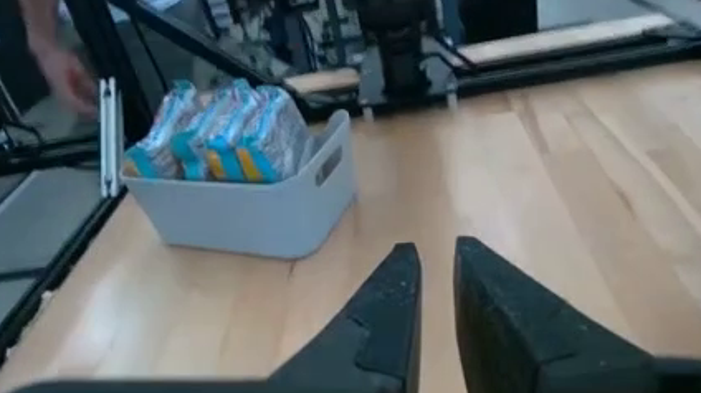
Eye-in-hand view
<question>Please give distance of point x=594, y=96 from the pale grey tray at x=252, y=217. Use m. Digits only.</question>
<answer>0.415</answer>
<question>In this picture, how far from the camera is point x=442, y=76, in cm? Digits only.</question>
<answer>67.8</answer>
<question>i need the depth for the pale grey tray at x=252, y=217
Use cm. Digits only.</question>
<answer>46.1</answer>
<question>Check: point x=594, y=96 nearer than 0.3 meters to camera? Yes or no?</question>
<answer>No</answer>
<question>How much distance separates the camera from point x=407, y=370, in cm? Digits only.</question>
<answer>6.4</answer>
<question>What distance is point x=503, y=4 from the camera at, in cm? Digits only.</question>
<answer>223.8</answer>
